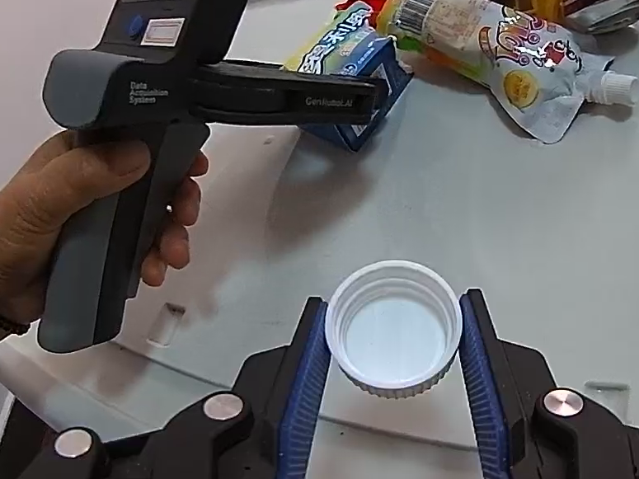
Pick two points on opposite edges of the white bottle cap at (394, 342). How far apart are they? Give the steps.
True span ≈ 3.2 cm
Opposite edges: (394, 260), (394, 398)
Span in the image = 398 - 260 = 138 px
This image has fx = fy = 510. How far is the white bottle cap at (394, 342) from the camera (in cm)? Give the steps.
Distance from the camera = focal length * true span / span in the image = 510 * 3.2 / 138 = 11.8 cm
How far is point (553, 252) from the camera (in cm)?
21.6
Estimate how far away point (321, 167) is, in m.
0.30
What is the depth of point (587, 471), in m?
0.06
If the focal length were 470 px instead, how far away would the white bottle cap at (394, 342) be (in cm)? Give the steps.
Distance from the camera = focal length * true span / span in the image = 470 * 3.2 / 138 = 10.9 cm
